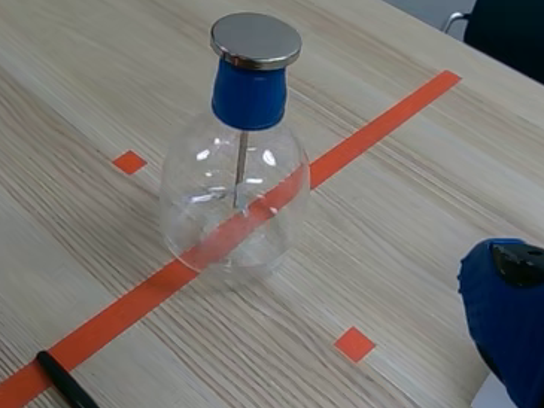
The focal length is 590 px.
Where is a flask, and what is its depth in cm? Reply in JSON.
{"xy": [234, 176], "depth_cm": 32.5}
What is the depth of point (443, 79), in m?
0.57
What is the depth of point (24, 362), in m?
0.33
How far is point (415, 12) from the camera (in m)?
1.10
